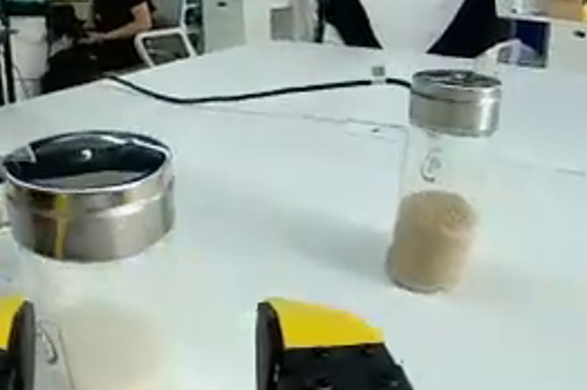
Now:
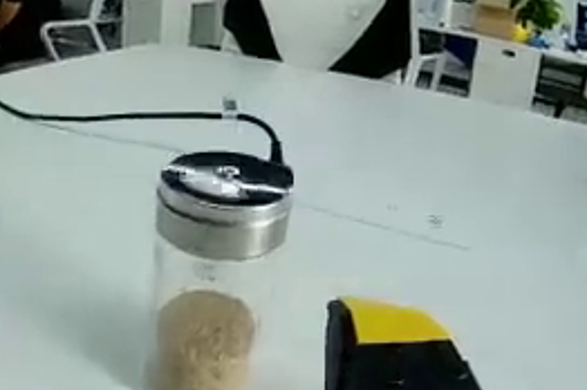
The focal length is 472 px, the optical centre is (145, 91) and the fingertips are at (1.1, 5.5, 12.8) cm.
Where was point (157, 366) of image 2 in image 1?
[400, 253]
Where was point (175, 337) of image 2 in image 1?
[415, 225]
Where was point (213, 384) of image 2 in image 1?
[450, 262]
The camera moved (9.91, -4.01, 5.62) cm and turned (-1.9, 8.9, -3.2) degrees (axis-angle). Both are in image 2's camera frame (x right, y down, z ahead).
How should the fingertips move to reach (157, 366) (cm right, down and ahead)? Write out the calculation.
Same point in image 1: (400, 253)
Lens distortion: too large to triangulate
Depth by eye ≈ 19.6 cm
Right of the camera ≈ 0.6 cm
Down from the camera ≈ 13.0 cm
From the fingertips = (right, down, depth) - fingertips = (0.6, 13.0, 19.6) - (1.1, 5.5, 12.8) = (-0.5, 7.5, 6.8) cm
Between the fingers? no
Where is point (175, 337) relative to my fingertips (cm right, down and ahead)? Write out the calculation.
Same point in image 1: (415, 225)
Lens distortion: too large to triangulate
Depth by eye ≈ 18.5 cm
Right of the camera ≈ 1.3 cm
Down from the camera ≈ 10.7 cm
From the fingertips = (right, down, depth) - fingertips = (1.3, 10.7, 18.5) - (1.1, 5.5, 12.8) = (0.2, 5.2, 5.7) cm
Between the fingers? no
